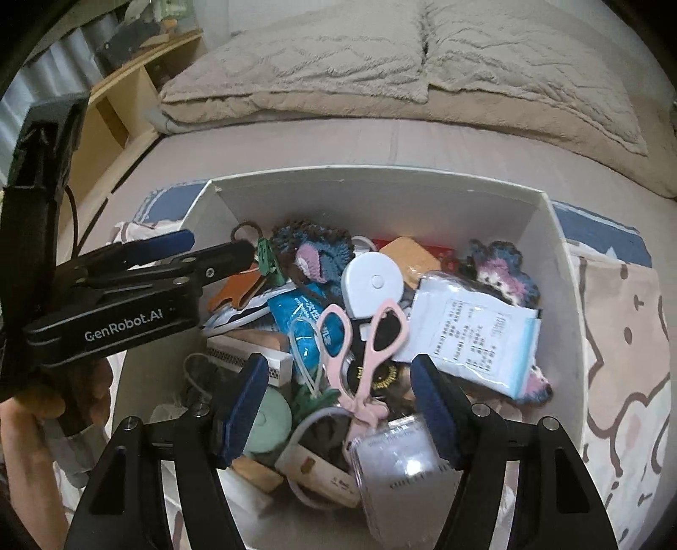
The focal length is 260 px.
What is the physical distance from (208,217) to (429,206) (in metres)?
0.22

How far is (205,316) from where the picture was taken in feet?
0.76

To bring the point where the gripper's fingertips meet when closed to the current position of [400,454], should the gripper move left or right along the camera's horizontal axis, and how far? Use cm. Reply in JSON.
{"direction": "right", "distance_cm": 3.2}

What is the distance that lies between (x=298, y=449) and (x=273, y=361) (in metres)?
0.07

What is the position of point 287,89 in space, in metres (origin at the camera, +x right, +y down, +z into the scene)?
(-0.118, -0.444, 0.444)

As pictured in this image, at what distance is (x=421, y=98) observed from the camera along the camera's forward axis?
0.40 m

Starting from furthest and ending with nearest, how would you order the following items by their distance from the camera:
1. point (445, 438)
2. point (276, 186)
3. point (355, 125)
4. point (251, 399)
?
1. point (355, 125)
2. point (276, 186)
3. point (251, 399)
4. point (445, 438)

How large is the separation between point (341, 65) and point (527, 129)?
0.42 meters

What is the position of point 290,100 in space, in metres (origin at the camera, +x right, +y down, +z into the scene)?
(-0.110, -0.417, 0.458)

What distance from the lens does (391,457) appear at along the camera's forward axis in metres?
0.12

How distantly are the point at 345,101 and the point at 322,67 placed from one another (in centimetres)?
10.4

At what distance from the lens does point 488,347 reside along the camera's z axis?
0.15 metres

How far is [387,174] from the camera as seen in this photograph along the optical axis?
0.18 m

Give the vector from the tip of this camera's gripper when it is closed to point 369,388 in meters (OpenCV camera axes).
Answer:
(0.019, 0.032, 0.045)

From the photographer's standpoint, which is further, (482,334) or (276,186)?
(276,186)

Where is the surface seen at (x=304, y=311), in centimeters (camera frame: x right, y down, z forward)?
(-3.0, 1.8, 21.4)

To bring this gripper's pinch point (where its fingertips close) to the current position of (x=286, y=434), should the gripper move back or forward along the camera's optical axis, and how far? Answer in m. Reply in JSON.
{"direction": "forward", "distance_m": 0.039}

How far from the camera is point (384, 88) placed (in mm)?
409

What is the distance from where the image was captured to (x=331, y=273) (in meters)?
0.23

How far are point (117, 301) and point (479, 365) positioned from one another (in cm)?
20.6

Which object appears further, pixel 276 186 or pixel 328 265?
pixel 328 265

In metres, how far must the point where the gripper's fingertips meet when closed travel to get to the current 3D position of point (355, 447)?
0.06

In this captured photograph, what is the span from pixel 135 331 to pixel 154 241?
10.6 cm

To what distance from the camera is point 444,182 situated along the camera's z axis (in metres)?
0.17

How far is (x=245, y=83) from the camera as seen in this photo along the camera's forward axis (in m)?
0.44

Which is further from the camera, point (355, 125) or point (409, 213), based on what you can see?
point (355, 125)

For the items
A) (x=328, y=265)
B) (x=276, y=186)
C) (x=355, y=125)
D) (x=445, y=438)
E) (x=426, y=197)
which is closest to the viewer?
(x=445, y=438)
